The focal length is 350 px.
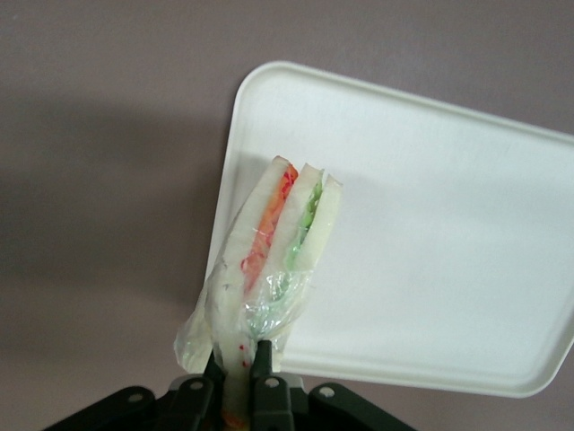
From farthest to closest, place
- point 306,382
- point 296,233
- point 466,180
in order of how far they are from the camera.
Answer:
point 306,382 → point 466,180 → point 296,233

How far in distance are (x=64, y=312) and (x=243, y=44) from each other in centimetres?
28.0

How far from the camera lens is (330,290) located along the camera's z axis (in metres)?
0.328

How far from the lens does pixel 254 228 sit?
16.1cm

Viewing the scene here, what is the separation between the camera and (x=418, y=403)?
15.00 inches

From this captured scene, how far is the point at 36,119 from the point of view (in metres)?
0.264

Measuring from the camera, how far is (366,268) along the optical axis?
0.326 meters

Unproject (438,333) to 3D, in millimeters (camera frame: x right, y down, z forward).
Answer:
(153, 117, 355)

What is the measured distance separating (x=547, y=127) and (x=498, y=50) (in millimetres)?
83

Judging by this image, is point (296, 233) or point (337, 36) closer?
point (296, 233)

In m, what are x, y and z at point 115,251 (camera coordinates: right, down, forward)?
(-0.151, 0.028, 0.300)

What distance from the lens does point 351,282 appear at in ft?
1.078

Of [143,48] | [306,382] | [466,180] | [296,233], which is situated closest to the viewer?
[296,233]

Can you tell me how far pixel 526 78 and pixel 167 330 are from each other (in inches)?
15.25

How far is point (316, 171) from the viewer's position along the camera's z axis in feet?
0.616

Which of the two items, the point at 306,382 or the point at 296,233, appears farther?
the point at 306,382

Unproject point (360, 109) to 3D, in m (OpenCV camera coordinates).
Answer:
(0.058, -0.090, 0.282)

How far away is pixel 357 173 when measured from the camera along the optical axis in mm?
297

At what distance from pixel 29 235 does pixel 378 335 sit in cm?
32.9

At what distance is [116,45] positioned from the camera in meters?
0.254

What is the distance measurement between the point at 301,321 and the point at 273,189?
0.195m

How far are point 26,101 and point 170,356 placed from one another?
0.815 feet

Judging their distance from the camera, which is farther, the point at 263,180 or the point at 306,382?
the point at 306,382
